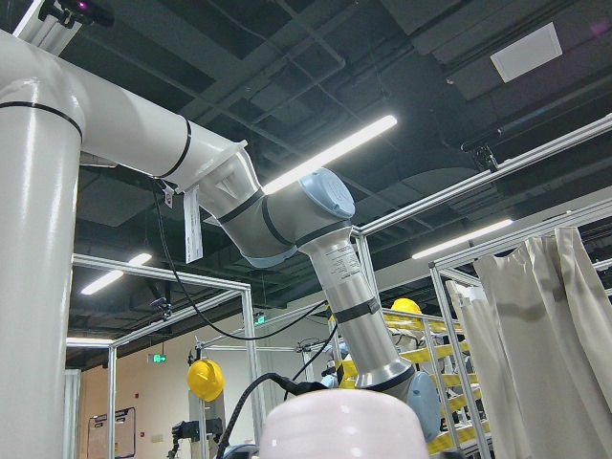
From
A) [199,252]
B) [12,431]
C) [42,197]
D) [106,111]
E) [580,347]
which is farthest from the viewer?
[580,347]

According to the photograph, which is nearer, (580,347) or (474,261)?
(580,347)

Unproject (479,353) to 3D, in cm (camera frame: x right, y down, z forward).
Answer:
(84.3, 61.3, 216.3)

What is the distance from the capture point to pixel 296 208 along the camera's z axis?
825 mm

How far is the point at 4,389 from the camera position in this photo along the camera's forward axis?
0.456 m

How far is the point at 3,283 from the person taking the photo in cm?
49.4

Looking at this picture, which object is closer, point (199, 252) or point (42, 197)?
point (42, 197)

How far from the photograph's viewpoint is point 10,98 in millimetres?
574

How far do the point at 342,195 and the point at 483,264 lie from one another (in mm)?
1294

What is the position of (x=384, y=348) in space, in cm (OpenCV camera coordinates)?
(13.7, 21.3, 78.1)

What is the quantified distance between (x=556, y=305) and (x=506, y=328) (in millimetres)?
226

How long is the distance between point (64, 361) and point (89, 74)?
1.409 ft

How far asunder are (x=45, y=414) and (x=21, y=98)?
0.397 meters

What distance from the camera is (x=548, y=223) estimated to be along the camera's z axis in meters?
1.778

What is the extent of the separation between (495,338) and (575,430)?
0.615 metres

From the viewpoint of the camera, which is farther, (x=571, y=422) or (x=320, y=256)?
(x=571, y=422)

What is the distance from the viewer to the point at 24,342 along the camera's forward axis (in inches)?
18.99

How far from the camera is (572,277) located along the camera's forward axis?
164.7cm

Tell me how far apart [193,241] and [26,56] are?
14.52 inches

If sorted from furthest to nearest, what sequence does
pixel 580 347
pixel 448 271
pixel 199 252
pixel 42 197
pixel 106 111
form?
pixel 448 271, pixel 580 347, pixel 199 252, pixel 106 111, pixel 42 197

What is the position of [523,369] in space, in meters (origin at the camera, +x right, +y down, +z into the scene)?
(0.865, 0.566, 1.766)

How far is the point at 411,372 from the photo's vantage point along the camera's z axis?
78.1 centimetres

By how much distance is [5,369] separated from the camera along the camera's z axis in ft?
1.524
